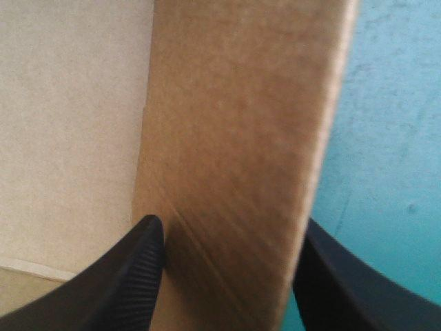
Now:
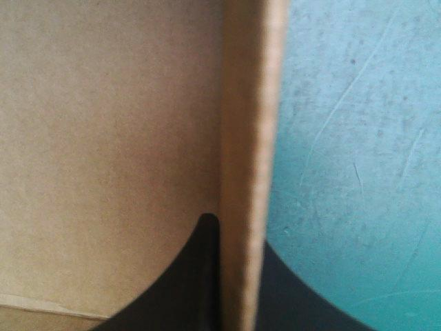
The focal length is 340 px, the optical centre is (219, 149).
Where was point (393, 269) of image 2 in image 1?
hidden
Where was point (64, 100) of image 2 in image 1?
out of view
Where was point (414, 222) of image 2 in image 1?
[334, 194]
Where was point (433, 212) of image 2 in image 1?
[352, 184]
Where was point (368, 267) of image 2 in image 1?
hidden
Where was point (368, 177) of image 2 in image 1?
hidden
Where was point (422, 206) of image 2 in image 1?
[340, 178]
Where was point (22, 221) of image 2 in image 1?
out of view
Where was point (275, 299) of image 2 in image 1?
on the gripper
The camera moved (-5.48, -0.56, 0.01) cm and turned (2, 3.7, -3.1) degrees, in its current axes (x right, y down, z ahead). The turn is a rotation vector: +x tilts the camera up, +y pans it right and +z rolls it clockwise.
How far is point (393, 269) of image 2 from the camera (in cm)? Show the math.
In image 1: hidden, so can't triangulate
Depth ≈ 18.4 cm
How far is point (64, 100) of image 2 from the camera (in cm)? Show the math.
In image 1: out of view, so can't triangulate
Depth ≈ 16.6 cm
